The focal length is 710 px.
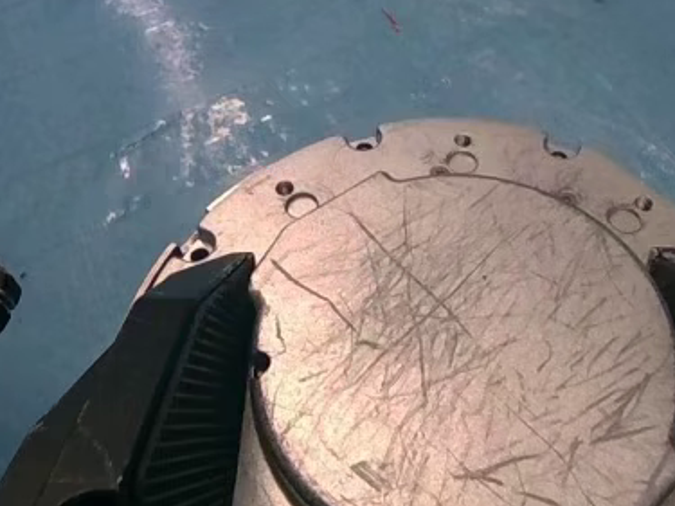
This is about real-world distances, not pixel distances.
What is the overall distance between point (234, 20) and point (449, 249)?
0.139 metres

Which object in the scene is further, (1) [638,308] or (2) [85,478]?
(1) [638,308]

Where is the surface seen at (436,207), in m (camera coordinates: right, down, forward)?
(0.014, -0.007, 0.103)

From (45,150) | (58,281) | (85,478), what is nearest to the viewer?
(85,478)

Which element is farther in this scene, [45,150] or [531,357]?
[45,150]

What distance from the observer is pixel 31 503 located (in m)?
0.062

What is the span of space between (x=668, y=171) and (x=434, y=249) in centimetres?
9.4

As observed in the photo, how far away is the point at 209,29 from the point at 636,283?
15.7 cm

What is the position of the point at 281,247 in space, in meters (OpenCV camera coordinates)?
(-0.008, -0.001, 0.105)

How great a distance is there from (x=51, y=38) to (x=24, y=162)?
0.049 metres

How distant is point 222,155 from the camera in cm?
18.3

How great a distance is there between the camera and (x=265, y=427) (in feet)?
0.291

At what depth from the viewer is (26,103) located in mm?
203

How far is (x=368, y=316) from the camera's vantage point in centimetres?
9.5

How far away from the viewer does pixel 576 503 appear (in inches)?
3.06

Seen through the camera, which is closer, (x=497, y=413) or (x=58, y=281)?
(x=497, y=413)

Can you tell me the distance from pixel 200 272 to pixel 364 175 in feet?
0.100

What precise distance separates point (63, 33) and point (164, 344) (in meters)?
0.172

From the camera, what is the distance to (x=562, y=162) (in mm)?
111

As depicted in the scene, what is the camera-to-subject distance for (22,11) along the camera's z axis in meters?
0.225

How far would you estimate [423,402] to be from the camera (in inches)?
3.43

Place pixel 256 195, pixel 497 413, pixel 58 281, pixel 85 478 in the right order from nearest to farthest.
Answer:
pixel 85 478 < pixel 497 413 < pixel 256 195 < pixel 58 281

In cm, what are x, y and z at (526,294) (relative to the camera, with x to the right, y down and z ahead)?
(2.5, 0.5, 9.3)
